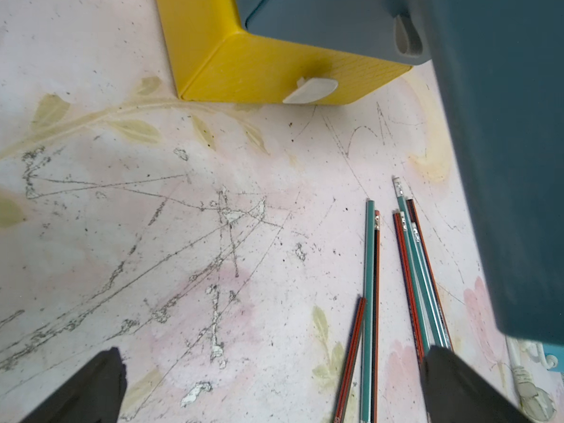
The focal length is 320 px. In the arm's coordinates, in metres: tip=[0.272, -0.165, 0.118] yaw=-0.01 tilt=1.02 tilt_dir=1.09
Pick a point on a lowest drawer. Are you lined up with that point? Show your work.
Lowest drawer: at (219, 58)
Where the gripper would land if lowered vertically: (160, 351)
Offset right in the picture ≈ -0.008 m, after correcting for the viewing angle (in raw pixels, the point is right of the landing spot)
Offset up in the picture ≈ 0.135 m
Picture right, in the arm's axes = (cos(yaw), sin(yaw)) = (cos(-0.01), sin(-0.01)) = (1.000, -0.010)
Picture up, in the arm's axes = (-sin(yaw), cos(yaw)) = (0.010, 1.000)
Move = offset right · picture right + offset up · picture up = -0.008 · (1.000, -0.010) + 0.135 · (0.010, 1.000) = (-0.007, 0.135) m
Goal = tip + move = (0.272, -0.165) + (-0.007, 0.135) = (0.265, -0.030) m
Length of the move = √((-0.007)² + 0.135²) = 0.135 m
Lined up (within 0.02 m)? 0.135 ≥ 0.02, so no
